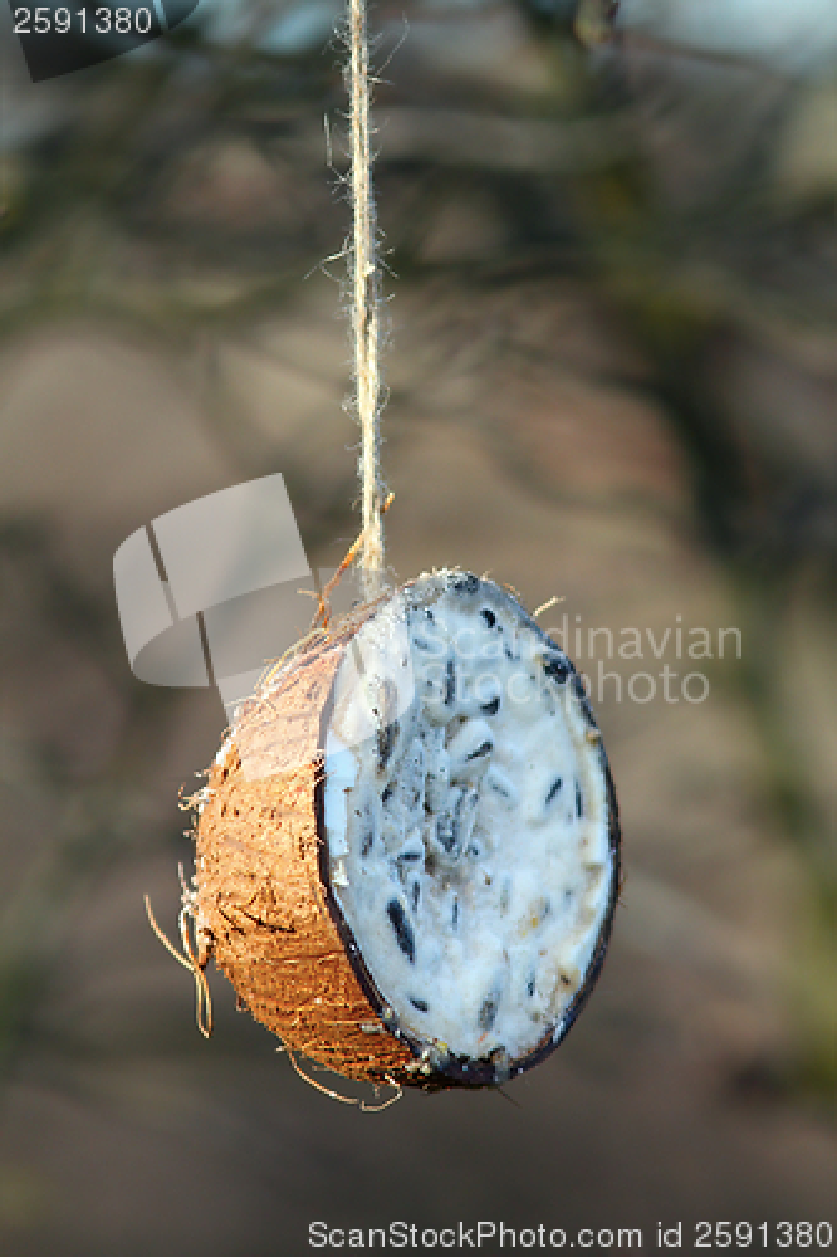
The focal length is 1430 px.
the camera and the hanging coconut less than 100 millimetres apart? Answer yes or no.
no
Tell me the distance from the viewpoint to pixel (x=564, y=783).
It's about 342 millimetres away.
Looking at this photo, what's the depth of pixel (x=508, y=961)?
That's 323 millimetres.
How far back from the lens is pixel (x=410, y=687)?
I'd estimate 306 millimetres.
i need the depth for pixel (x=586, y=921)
About 338 millimetres from the camera.
